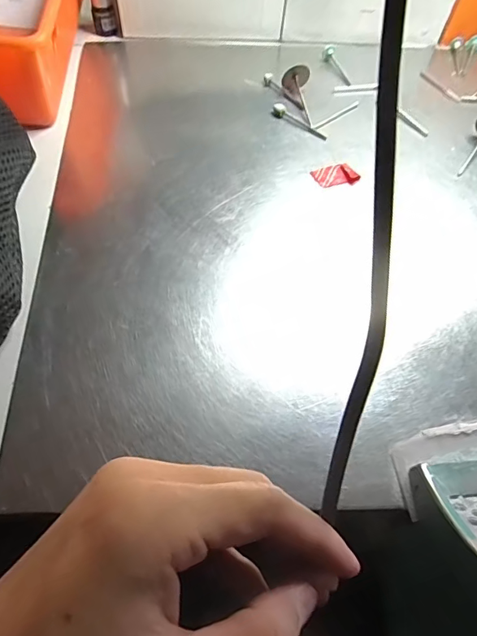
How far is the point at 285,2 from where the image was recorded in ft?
1.245

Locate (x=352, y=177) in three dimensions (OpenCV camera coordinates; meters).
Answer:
(0.075, -0.091, 0.309)

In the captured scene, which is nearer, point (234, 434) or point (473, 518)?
point (473, 518)

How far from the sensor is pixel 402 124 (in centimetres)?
34.5

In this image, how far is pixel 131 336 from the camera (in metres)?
0.242

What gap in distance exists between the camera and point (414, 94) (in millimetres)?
360

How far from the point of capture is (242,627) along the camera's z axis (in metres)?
0.115

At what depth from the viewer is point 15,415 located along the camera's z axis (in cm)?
21.7

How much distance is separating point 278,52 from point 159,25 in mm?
101

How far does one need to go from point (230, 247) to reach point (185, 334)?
65mm

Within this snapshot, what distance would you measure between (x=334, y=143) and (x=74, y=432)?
258 millimetres

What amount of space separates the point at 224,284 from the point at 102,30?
27.2 centimetres

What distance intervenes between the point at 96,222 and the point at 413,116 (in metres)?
0.240

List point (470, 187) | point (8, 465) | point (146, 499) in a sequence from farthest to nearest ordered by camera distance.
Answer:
point (470, 187) → point (8, 465) → point (146, 499)

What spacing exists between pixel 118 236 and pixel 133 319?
6.1cm

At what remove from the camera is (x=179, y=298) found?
0.257 meters

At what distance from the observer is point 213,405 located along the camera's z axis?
0.224 metres

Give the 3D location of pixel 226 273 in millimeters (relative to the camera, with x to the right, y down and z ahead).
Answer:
(-8, -25, 266)

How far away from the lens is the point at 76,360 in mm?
232

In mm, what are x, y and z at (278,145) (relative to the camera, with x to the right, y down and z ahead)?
(27, -118, 327)

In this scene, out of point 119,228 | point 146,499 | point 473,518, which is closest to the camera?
point 146,499

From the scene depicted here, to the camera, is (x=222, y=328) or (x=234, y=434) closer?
(x=234, y=434)

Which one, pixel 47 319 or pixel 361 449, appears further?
pixel 47 319
